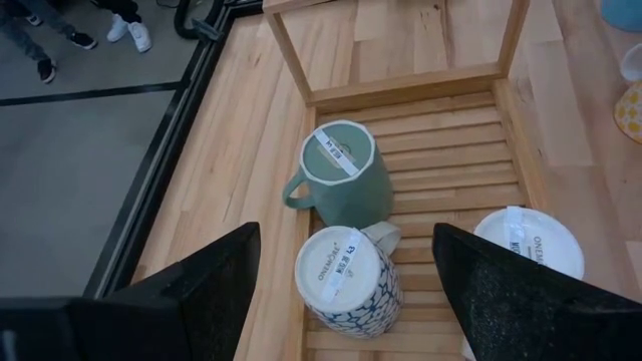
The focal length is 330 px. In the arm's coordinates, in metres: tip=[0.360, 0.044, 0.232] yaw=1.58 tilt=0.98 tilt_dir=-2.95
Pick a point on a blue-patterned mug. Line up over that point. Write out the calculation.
Blue-patterned mug: at (345, 278)
Going straight down, the gripper lands at: (403, 346)
Offset right in the image ≈ -0.031 m
Offset up in the image ≈ 0.033 m
Image right, in the arm's axes = (cos(yaw), sin(yaw)) = (cos(1.58), sin(1.58)) = (-0.009, 1.000)
Image up, in the arm's axes = (-sin(yaw), cos(yaw)) = (-1.000, -0.009)
Move = offset right · image right + offset up · image up = -0.031 · (-0.009, 1.000) + 0.033 · (-1.000, -0.009) = (-0.033, -0.031) m
New position = tip + move = (0.360, 0.044) + (-0.033, -0.031) = (0.327, 0.013) m
Length of the move = √((-0.033)² + (-0.031)²) = 0.045 m
Lined up before moving (within 0.02 m)? 0.045 ≥ 0.02, so no
